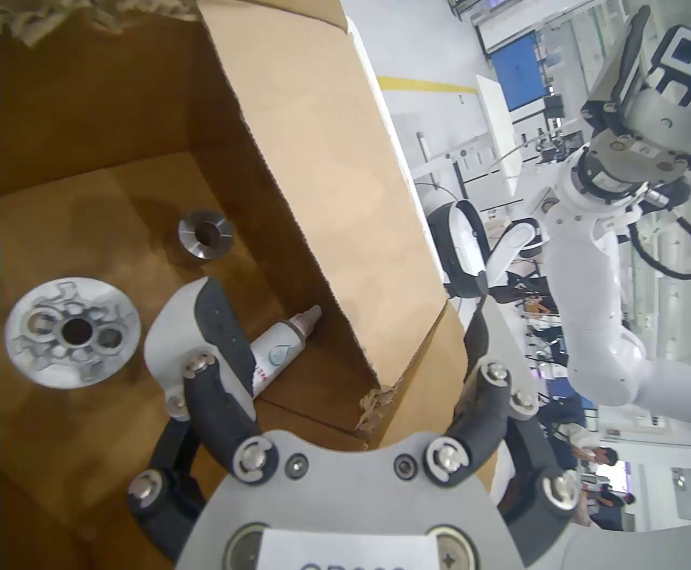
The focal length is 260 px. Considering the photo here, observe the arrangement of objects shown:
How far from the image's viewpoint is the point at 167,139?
0.633ft

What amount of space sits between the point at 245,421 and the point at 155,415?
0.188m

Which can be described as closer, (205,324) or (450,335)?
(205,324)

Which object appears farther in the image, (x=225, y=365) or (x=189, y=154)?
(x=189, y=154)

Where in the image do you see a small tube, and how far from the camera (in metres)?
(280, 345), 0.240 metres

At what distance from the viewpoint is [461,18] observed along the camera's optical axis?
13.157 feet

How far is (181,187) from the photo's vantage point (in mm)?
224

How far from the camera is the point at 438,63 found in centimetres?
283.5

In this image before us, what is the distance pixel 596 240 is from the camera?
0.962 ft

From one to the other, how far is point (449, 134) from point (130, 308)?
3.237 m

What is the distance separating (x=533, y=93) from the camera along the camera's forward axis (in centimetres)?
486.9

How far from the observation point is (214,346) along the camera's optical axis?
82 mm

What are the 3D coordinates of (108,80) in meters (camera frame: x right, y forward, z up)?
(-0.115, 0.110, 0.097)

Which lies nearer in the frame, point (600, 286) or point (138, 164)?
point (138, 164)

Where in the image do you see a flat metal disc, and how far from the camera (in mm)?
[73,332], 127 mm

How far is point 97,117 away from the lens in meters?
0.132

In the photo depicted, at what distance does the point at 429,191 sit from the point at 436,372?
2164 mm

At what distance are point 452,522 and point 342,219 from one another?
0.459 feet

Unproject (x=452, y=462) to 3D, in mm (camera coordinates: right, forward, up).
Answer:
(22, 55, -39)

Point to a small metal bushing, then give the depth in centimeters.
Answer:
(204, 236), 19.4 centimeters
